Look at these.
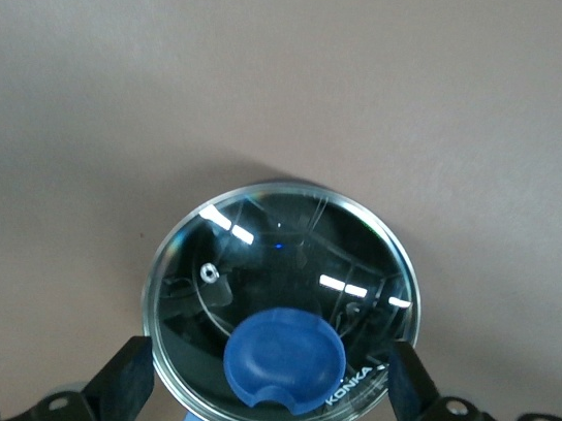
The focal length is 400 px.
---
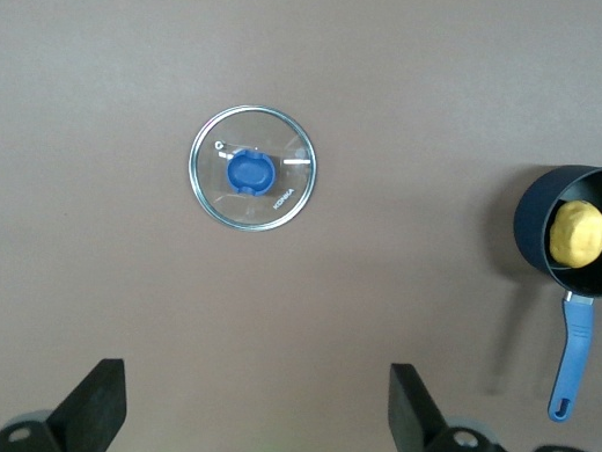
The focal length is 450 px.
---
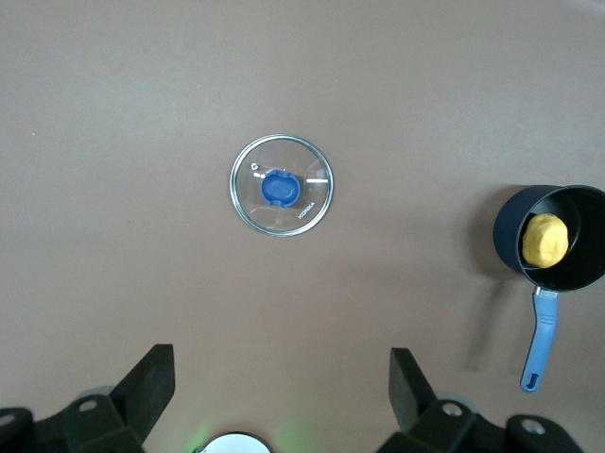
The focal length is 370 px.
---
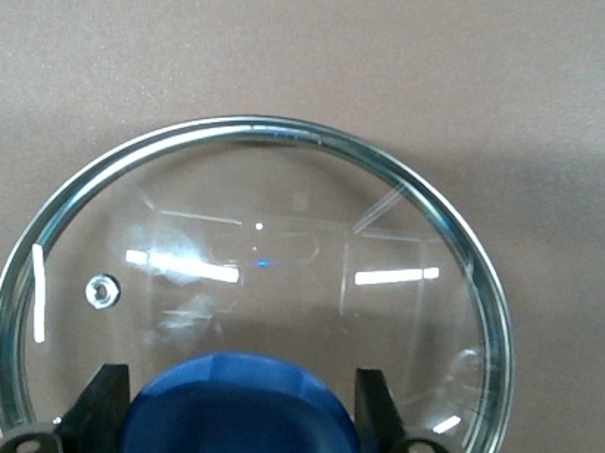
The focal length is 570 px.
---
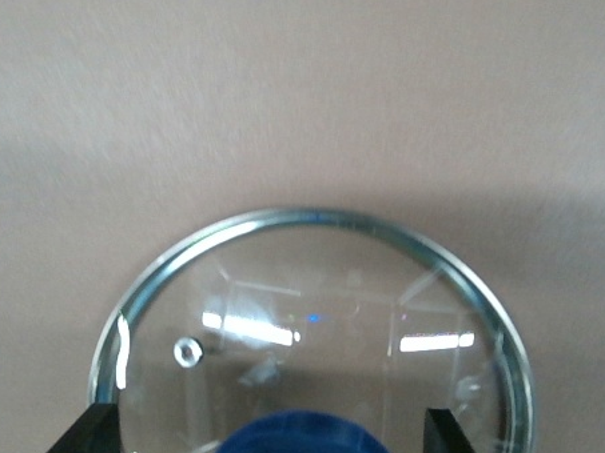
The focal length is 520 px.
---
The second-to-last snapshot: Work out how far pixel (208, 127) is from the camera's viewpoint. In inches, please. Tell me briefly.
I'd estimate 7.5 inches.
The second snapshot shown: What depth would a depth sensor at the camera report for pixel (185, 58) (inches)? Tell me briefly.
About 22.9 inches from the camera.
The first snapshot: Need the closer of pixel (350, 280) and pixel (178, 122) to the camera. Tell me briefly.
Pixel (350, 280) sits closer.
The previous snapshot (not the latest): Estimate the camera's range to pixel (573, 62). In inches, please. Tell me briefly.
Roughly 7.9 inches.
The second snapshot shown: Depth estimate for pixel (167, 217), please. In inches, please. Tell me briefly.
Its depth is about 24.5 inches.
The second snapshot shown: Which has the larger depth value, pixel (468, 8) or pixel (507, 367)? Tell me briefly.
Pixel (507, 367) is the more distant one.
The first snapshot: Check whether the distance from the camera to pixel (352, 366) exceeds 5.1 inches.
Yes.
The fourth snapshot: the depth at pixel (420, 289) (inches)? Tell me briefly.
About 8.0 inches.
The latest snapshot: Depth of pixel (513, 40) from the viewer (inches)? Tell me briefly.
Depth: 7.3 inches.
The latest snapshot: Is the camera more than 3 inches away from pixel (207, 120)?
Yes.
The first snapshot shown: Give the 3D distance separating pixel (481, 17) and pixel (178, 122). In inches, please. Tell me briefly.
Estimated: 9.5 inches.
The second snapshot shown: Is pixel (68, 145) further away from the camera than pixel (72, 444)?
Yes.
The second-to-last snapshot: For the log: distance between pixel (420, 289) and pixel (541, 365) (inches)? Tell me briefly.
Somewhere around 2.3 inches.
